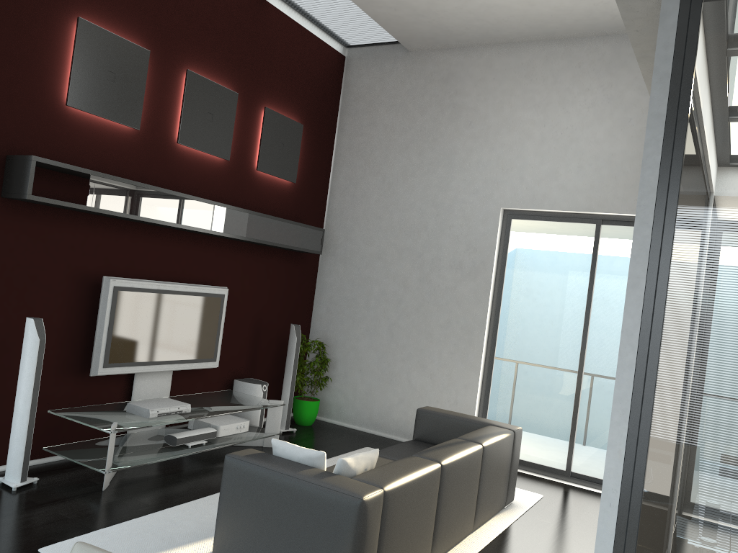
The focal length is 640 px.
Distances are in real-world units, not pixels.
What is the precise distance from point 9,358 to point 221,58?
3329mm

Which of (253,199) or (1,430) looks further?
(253,199)

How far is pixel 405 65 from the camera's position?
24.8 feet

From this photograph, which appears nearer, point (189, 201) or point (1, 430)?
point (1, 430)

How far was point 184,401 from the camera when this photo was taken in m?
5.84

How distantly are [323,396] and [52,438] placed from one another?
11.0 ft

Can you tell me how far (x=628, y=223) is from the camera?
6310mm

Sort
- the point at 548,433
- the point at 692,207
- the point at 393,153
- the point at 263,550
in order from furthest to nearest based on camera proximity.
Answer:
the point at 393,153, the point at 548,433, the point at 263,550, the point at 692,207

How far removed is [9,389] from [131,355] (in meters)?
0.95

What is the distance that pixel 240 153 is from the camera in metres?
6.54

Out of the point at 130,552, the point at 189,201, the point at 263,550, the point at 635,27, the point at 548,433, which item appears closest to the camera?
the point at 635,27

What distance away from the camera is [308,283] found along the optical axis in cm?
780

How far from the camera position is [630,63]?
6300 millimetres

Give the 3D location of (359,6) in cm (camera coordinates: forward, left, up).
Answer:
(650, 9, 275)

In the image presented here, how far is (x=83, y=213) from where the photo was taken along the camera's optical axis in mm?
5077

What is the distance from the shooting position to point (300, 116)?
734 centimetres

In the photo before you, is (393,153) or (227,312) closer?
(227,312)

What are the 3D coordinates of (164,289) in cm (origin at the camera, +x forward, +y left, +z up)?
(562, 180, -12)

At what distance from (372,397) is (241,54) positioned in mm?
4010

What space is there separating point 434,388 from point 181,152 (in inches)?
142

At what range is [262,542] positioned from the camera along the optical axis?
3.35 metres

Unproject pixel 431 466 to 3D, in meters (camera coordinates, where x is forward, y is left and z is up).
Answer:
(3.84, -0.37, -1.15)

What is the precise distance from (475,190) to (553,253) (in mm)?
1093
